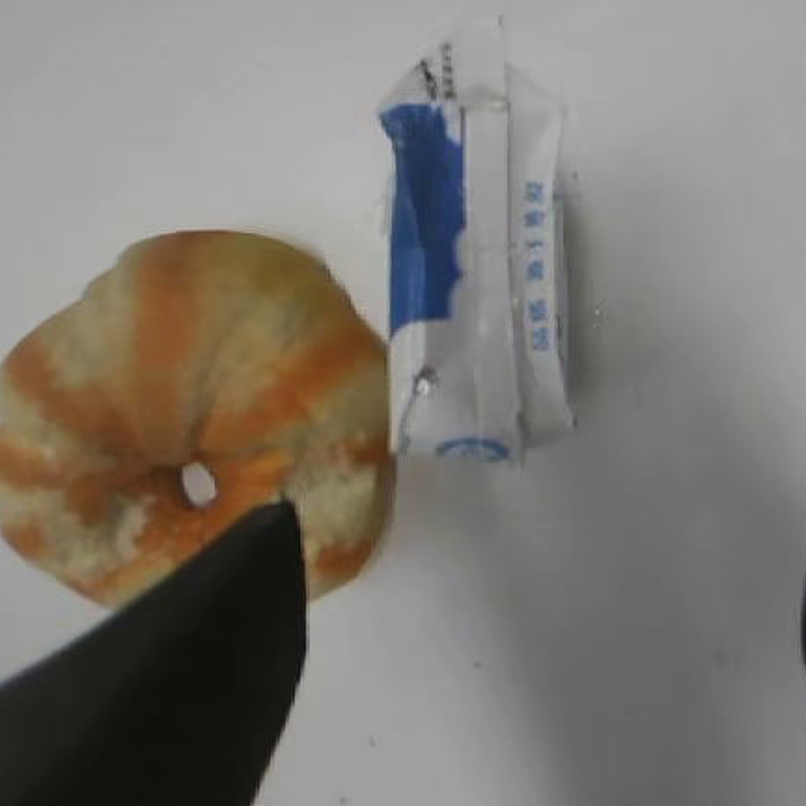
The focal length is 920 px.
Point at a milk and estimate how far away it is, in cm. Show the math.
Pixel: (474, 267)
Endpoints: (469, 29), (483, 460)
Size in pixels = √((483 - 469)² + (460 - 29)²) = 431 px
Physical size ≈ 7.6 cm
Distance from the camera = focal length × physical size / size in pixels = 920 × 7.6 / 431 = 16.2 cm
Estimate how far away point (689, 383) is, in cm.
26.1
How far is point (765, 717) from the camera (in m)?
0.26
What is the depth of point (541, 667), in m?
0.26
